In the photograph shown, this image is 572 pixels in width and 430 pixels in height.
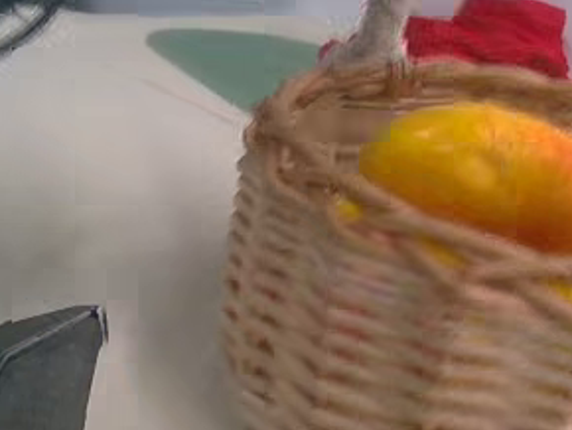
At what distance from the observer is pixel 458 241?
20.0cm

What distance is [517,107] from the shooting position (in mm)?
367

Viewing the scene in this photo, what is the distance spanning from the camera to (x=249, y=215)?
0.259 m

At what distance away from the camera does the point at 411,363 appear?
21.4 cm

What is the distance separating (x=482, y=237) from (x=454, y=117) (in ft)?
0.249

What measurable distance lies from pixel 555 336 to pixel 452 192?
6.9cm

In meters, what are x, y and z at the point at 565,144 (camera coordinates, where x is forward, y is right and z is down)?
(0.263, 0.094, -0.023)

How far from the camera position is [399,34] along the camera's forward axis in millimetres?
342

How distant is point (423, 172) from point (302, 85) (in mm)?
73

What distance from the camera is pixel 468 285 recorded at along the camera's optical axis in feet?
0.648

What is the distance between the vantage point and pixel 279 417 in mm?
256

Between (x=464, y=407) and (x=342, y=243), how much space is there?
0.185ft

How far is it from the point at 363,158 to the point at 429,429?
0.328 feet

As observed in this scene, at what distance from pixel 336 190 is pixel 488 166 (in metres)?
0.061

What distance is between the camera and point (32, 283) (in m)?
0.343

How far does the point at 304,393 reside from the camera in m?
0.245

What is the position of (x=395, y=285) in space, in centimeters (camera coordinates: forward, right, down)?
(21.1, 3.0, 1.9)

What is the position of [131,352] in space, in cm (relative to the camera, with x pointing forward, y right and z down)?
(30.8, -6.1, 5.4)
